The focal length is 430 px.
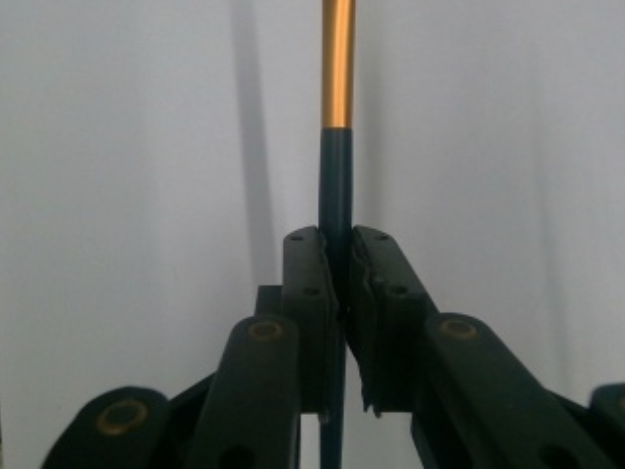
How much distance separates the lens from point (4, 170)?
0.463 feet

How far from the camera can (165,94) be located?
146mm

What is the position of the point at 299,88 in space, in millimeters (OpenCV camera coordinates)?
(-5, -51, 148)

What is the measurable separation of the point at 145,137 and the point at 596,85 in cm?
16.1

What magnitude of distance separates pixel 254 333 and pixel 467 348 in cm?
3.2

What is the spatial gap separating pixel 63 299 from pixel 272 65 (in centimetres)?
10.8

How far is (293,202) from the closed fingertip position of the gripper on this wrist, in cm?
4.0

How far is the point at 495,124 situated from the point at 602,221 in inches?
2.02

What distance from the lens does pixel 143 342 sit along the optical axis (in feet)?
0.468

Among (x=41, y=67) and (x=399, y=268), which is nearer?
(x=399, y=268)

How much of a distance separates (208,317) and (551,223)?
12.4 centimetres

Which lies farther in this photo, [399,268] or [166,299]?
[166,299]

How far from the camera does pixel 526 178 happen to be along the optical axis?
0.151m

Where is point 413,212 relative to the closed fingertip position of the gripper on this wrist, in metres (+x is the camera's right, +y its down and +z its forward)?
(0.030, -0.014, 0.036)

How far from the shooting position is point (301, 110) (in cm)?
14.8

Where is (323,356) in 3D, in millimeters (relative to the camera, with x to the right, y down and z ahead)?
(2, 20, 71)

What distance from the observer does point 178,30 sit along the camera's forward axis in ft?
0.481

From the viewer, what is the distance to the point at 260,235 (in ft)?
0.479

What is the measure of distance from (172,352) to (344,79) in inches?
4.20

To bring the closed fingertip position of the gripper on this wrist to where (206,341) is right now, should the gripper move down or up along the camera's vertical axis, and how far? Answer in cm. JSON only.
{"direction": "down", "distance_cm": 3.0}

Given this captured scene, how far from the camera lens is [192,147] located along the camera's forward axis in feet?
0.478

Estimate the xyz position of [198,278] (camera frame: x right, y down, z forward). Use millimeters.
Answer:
(-39, 15, 144)

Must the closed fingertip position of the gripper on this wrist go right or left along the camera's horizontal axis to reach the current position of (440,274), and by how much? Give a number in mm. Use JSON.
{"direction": "right", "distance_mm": 39}

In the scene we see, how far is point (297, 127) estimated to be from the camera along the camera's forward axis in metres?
0.148
